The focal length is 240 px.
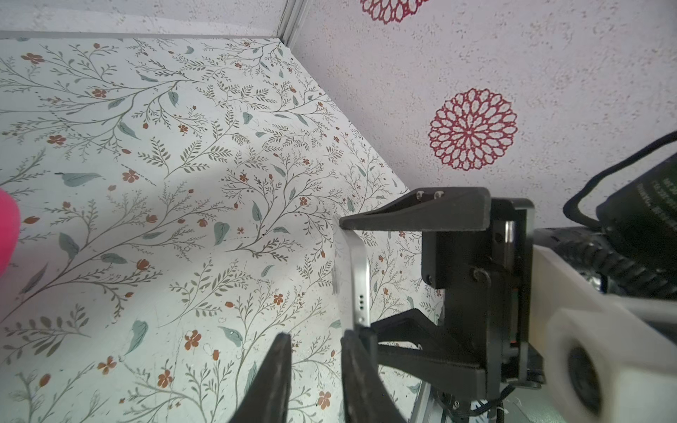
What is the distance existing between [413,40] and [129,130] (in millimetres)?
575

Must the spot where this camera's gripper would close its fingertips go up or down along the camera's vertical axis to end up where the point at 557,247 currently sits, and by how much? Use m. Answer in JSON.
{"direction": "up", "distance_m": 0.030}

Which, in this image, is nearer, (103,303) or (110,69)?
(103,303)

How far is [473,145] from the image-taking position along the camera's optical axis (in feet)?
1.786

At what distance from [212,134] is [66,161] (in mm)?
168

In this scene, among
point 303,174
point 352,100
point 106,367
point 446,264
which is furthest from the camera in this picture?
point 352,100

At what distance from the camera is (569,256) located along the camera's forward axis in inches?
5.08

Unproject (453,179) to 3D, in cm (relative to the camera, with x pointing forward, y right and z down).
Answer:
(60.2, 32.9, -6.9)

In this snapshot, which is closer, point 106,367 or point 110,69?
point 106,367

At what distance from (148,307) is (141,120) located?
0.240 meters

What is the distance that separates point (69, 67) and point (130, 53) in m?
0.084

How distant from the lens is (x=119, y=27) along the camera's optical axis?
0.382 m

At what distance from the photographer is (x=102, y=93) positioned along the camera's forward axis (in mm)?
319

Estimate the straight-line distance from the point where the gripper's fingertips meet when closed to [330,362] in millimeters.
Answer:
241

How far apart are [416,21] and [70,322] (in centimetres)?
71.5

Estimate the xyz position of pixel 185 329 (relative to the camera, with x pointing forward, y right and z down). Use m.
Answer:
(0.245, -0.143, 0.117)

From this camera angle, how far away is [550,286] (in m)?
0.117

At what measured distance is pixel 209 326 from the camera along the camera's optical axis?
0.256 metres

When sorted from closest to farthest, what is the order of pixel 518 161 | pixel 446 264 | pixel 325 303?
pixel 446 264, pixel 325 303, pixel 518 161

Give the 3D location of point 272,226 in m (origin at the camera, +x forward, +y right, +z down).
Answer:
(0.350, -0.076, 0.024)

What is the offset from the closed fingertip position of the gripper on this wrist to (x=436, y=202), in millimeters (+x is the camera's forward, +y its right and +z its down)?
(39, 64, -54)

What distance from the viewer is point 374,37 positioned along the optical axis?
0.581m

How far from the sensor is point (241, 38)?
1.748 ft

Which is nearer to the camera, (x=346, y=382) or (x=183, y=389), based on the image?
(x=346, y=382)

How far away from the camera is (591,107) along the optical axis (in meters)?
0.408

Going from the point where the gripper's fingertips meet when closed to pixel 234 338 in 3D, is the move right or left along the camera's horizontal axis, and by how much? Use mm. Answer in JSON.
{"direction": "left", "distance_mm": 99}

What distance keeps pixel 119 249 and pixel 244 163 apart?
0.190 m
